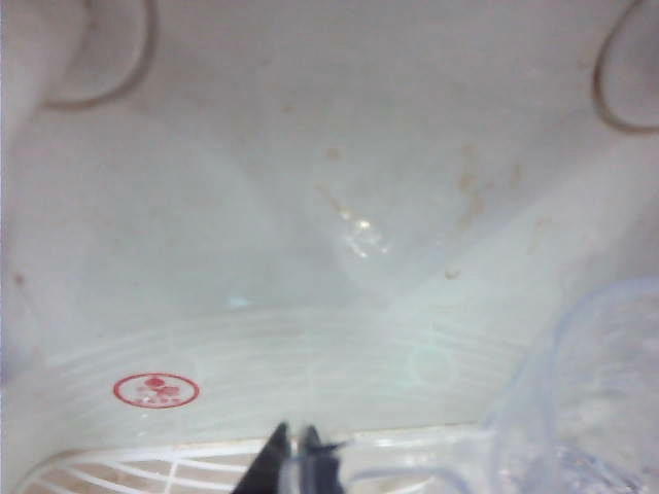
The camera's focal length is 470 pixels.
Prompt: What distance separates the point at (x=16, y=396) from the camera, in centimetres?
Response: Roughly 14.8 centimetres from the viewpoint.

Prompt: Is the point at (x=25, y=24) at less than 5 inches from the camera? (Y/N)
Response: Y.

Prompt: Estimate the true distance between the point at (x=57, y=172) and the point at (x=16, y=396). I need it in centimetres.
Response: Around 10.1 centimetres, point to point.

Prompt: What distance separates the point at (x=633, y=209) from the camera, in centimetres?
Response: Estimated at 10.7 centimetres.

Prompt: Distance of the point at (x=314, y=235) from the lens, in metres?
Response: The depth is 0.103 metres.

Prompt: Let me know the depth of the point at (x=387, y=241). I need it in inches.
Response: 4.2 inches from the camera.

